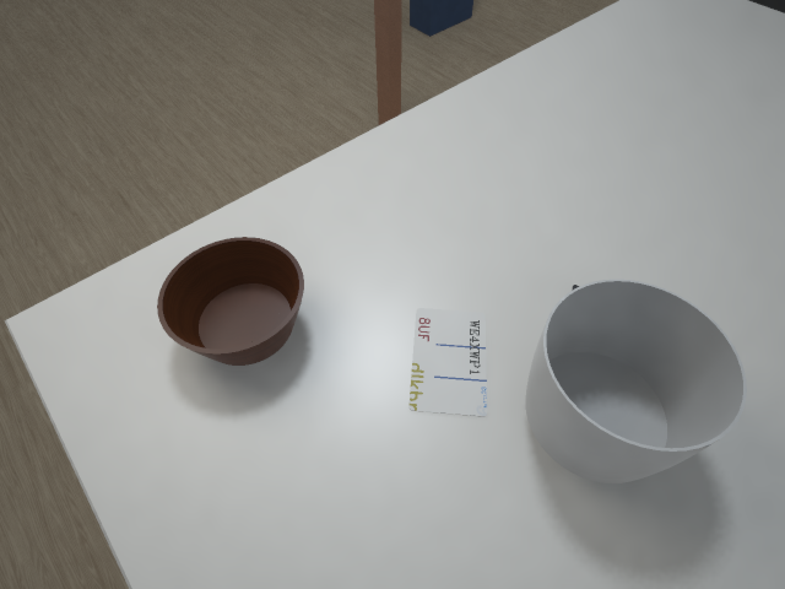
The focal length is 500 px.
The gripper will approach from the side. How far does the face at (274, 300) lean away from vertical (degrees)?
90
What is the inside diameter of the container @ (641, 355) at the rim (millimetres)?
104
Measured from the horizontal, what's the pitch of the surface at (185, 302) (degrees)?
71
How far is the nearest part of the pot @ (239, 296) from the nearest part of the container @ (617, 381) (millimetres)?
159
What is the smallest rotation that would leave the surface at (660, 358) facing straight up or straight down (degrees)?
84
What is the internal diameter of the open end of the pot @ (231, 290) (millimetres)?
95
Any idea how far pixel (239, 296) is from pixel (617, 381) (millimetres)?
291
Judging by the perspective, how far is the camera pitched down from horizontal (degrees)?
54
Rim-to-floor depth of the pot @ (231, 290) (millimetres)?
38
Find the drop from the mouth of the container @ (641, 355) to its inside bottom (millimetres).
78
